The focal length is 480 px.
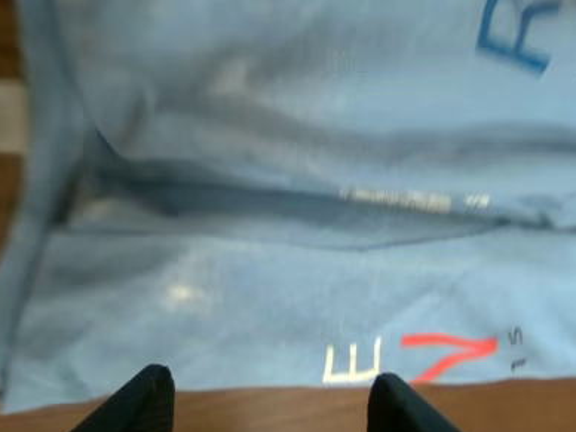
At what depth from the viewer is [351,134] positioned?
0.595 ft

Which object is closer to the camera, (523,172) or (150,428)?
(150,428)

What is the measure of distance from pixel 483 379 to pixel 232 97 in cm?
21.7

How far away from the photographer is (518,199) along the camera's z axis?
0.735 feet

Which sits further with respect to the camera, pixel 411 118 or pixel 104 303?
pixel 104 303

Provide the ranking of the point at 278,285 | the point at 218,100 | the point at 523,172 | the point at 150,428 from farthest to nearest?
1. the point at 278,285
2. the point at 523,172
3. the point at 218,100
4. the point at 150,428

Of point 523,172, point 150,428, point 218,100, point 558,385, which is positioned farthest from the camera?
point 558,385

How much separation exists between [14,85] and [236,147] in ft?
0.273

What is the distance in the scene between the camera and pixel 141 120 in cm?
18.4

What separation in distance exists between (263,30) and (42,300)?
0.149m

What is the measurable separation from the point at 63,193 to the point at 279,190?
0.088 m

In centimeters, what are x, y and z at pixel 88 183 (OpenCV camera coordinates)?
(-8.1, -1.3, 19.3)

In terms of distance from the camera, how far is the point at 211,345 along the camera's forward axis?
238mm

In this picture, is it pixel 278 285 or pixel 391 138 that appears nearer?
pixel 391 138

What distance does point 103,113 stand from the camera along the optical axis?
0.181 meters

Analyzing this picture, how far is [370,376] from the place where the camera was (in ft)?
0.853

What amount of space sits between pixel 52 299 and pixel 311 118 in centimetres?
13.8

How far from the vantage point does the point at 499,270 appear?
0.245 m

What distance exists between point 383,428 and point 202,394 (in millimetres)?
200

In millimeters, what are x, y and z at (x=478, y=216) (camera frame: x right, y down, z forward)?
(92, 0, 234)

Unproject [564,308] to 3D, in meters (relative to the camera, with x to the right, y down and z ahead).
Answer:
(0.158, 0.053, 0.277)

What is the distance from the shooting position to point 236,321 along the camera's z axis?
0.771 feet

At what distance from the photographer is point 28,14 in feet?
0.529
